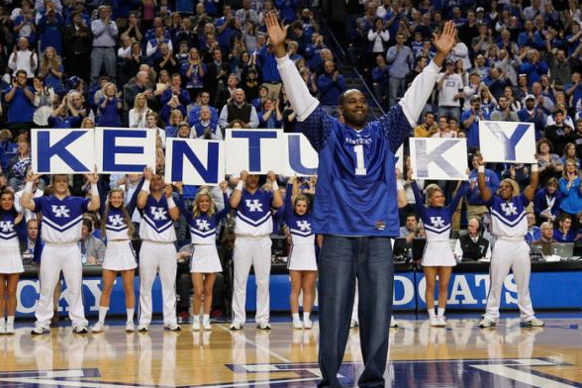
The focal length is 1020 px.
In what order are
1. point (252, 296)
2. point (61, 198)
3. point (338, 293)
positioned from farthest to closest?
point (252, 296), point (61, 198), point (338, 293)

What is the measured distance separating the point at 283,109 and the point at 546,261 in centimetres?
592

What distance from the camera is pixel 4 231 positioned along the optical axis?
1413cm

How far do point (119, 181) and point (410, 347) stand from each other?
270 inches

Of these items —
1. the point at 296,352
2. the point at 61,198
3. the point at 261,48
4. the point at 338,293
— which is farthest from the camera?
the point at 261,48

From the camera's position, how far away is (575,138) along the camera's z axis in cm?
2059

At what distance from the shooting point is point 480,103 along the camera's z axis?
20.3 metres

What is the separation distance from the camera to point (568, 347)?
39.2 ft

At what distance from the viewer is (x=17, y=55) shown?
774 inches

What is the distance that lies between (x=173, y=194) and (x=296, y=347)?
354cm

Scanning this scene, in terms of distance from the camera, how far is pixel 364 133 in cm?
703

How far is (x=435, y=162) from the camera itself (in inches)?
584

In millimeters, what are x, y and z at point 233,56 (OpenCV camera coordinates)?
(-1191, -2819, 20872)

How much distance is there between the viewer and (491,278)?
14829 millimetres

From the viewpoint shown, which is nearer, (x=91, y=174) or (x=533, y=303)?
(x=91, y=174)

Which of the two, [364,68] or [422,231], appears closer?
[422,231]

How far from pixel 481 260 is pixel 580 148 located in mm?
4847

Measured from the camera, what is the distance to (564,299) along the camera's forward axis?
1716 cm

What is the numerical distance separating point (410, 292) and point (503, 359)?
609 centimetres

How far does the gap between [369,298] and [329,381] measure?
62 centimetres

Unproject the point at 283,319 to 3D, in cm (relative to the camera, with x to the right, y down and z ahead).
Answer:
(-12, 199, 1614)

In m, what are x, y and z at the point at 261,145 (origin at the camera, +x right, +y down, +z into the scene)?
(-0.42, -0.71, 14.76)

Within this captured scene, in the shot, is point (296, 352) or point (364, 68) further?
point (364, 68)
